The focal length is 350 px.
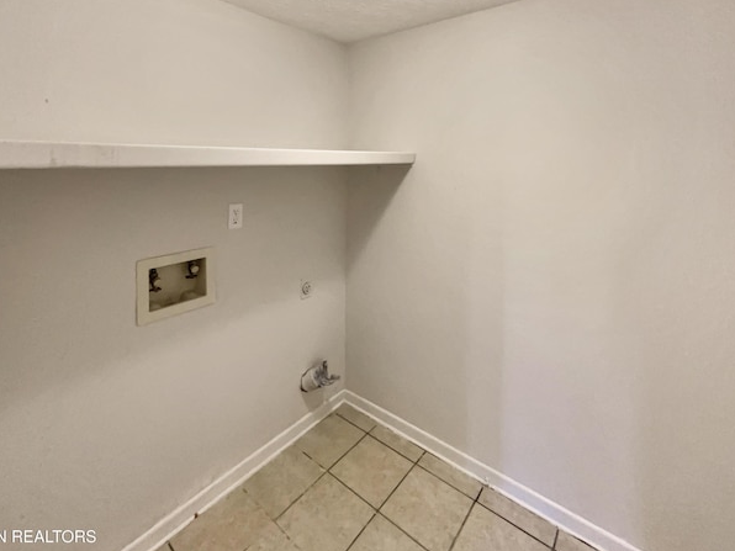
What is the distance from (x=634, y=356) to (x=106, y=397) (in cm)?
181

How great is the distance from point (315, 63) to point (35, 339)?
5.07 ft

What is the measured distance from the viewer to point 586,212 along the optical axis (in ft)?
4.16

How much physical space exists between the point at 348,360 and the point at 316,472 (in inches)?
25.7

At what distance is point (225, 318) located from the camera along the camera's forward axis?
152 cm

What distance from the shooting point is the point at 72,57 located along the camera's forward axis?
0.99 meters

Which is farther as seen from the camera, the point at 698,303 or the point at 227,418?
the point at 227,418

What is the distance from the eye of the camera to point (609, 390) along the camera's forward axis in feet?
4.28

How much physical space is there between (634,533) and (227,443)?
164 cm

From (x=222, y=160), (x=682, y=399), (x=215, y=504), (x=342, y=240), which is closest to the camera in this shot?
(x=222, y=160)

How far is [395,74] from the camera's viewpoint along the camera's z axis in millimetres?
1665

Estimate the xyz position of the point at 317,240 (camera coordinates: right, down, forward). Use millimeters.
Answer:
(-267, -186, 1887)

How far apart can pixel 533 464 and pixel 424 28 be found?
76.5 inches

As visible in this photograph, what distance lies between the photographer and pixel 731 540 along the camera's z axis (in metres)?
1.14

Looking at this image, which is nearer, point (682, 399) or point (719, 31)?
point (719, 31)

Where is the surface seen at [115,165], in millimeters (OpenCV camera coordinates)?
(-554, -242, 773)

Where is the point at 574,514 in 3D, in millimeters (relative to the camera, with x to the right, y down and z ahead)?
(827, 957, 1443)

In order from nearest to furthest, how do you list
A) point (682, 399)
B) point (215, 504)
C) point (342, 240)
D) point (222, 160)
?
1. point (222, 160)
2. point (682, 399)
3. point (215, 504)
4. point (342, 240)

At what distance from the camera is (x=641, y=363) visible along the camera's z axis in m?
1.23

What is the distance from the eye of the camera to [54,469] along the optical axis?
111 centimetres

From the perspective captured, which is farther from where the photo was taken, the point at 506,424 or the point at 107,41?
the point at 506,424

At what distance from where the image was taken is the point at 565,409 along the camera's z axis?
1415mm

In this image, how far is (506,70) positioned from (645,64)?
1.45 feet
